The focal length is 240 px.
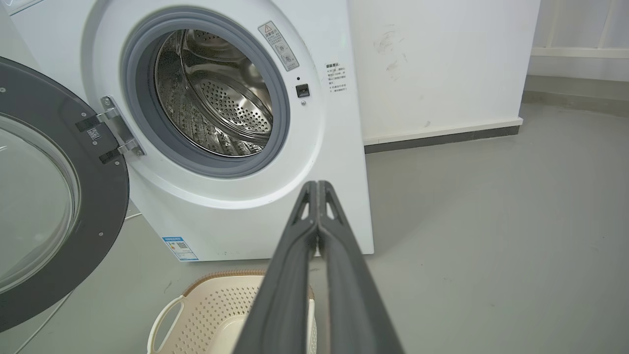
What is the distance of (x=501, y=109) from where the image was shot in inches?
38.84

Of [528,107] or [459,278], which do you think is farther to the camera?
[528,107]

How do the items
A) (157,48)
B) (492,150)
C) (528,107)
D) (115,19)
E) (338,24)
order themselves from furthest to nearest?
(528,107), (492,150), (157,48), (115,19), (338,24)

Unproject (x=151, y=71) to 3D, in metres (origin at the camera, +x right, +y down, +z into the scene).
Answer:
(-0.342, -0.222, 0.508)

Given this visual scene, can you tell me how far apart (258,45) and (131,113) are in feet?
1.053

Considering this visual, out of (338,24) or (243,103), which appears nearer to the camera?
(338,24)

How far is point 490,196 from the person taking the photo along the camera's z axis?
0.782 meters

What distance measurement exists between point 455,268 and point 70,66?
960 mm

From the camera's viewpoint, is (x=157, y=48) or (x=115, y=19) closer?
(x=115, y=19)

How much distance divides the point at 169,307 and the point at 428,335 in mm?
546

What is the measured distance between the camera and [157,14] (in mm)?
398

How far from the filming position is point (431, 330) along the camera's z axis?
0.511m

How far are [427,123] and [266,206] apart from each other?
818 millimetres

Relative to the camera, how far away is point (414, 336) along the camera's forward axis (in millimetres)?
508

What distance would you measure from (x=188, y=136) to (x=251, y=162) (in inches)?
8.65

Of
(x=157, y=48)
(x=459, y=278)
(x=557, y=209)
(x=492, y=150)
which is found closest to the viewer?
(x=157, y=48)

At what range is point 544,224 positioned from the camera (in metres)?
0.656

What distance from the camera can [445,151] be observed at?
104.6cm

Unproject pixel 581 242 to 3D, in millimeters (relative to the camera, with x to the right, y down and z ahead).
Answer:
(697, 173, 590)

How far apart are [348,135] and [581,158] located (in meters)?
0.981

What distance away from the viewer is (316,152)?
0.498 m

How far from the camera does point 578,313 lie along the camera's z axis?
467 mm

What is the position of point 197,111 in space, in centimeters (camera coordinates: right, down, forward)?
(-39.7, -22.1, 83.6)
